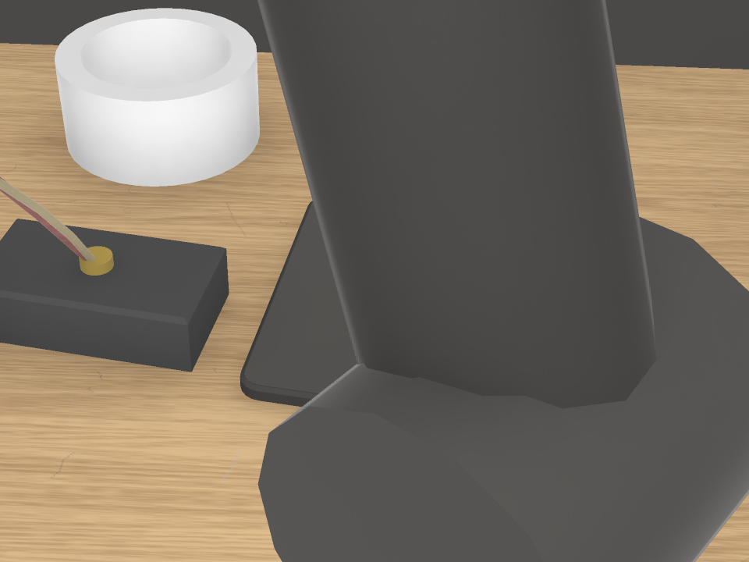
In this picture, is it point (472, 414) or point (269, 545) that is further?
point (269, 545)

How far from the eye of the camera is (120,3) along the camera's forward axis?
7.283 ft

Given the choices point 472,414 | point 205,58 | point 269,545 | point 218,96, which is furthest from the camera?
point 205,58

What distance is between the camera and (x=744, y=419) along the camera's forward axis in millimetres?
290

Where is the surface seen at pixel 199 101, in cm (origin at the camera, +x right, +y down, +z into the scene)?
(-8.4, -8.6, 60.0)

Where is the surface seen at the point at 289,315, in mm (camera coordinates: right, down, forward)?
(-36, 15, 530)

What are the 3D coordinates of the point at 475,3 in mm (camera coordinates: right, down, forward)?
(18, -50, 225)

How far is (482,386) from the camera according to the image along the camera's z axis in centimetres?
25.9

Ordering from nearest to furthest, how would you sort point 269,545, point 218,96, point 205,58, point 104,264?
point 269,545 < point 104,264 < point 218,96 < point 205,58

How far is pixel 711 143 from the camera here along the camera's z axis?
666mm

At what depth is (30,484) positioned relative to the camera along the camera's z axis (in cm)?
46.2

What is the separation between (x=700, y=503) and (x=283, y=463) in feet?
0.309

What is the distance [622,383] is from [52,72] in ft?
1.710

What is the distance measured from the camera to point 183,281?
1.685ft

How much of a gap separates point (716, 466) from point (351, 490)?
83mm

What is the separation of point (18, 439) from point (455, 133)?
301mm

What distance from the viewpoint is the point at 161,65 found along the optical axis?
67.8 cm

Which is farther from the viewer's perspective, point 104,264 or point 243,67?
point 243,67

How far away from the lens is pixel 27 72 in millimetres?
710

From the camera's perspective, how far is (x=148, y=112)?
595mm

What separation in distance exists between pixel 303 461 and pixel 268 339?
0.782 ft

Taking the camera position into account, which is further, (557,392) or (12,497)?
(12,497)
